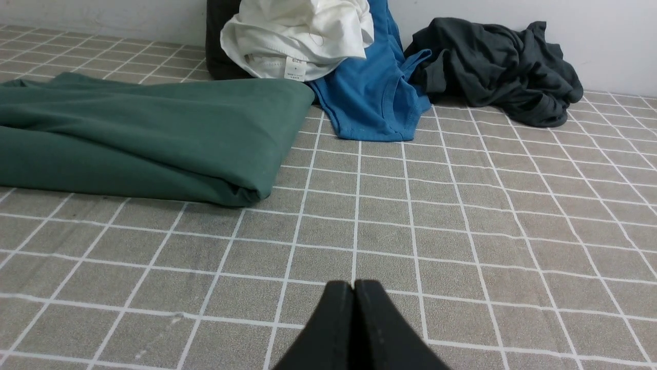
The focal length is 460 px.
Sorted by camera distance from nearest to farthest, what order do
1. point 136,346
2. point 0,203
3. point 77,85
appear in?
point 136,346, point 0,203, point 77,85

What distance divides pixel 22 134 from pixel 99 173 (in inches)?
2.61

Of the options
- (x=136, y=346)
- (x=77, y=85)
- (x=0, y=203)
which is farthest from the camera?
(x=77, y=85)

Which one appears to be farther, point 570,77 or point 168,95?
point 570,77

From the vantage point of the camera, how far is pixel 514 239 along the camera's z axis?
1.214 feet

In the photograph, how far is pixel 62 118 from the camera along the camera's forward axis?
0.36m

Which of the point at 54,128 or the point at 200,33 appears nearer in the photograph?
the point at 54,128

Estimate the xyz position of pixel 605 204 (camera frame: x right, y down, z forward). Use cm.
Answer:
(24.1, 1.0, 42.2)

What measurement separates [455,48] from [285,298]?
38.2 cm

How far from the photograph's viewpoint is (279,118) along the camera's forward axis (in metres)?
0.42

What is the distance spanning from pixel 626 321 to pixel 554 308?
0.05m

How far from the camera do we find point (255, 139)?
383mm

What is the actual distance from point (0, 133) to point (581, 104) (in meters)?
0.63

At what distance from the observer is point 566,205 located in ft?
1.36

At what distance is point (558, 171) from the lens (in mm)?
463

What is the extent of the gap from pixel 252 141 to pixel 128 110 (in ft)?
0.34

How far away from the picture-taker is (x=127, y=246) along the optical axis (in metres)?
0.32

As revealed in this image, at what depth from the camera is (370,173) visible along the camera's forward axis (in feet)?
1.42

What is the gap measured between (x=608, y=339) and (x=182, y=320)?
263 mm

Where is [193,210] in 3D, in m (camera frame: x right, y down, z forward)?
(-0.112, 0.013, 0.360)

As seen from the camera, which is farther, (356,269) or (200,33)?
(200,33)

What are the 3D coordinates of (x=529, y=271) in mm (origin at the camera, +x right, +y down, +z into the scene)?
(139, 56, 340)

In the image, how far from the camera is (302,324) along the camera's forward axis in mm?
284
